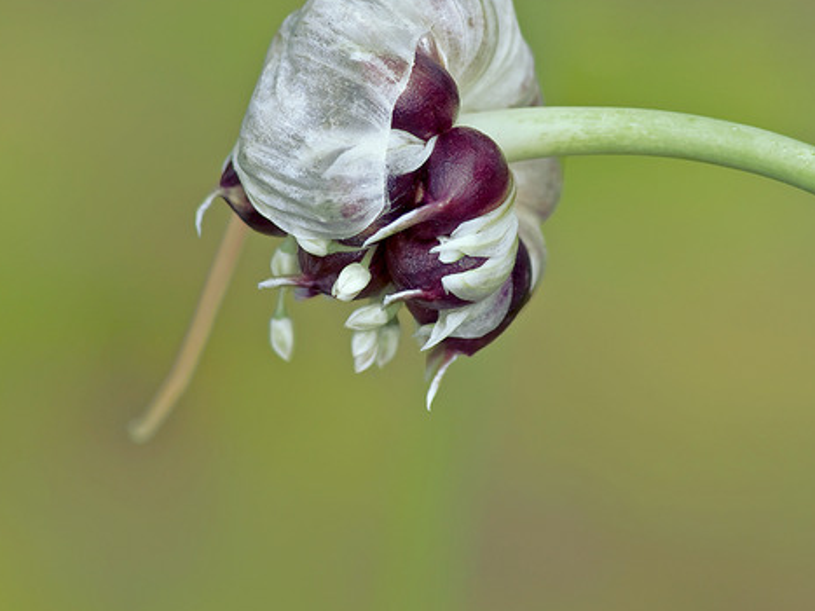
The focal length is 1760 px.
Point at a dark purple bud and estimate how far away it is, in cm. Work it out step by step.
Location: (456, 185)
Edges: (374, 241), (496, 145)
Size in pixels = √((496 - 374)² + (241 - 145)²) = 155 px
Physical size ≈ 1.0 cm
Depth = focal length · physical size / size in pixels = 1760 · 1.0 / 155 = 11.4 cm
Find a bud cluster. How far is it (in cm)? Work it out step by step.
Location: (416, 238)
Edges: (356, 370), (475, 130)
Size in pixels = √((475 - 356)² + (370 - 130)²) = 268 px
Physical size ≈ 1.8 cm
Depth = focal length · physical size / size in pixels = 1760 · 1.8 / 268 = 11.8 cm
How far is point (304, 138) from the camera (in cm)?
11.4
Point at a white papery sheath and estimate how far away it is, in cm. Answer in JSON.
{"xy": [362, 86], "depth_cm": 11.6}
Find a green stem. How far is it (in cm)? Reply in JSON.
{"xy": [773, 164], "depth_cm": 11.1}
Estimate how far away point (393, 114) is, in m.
0.117
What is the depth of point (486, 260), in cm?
12.0
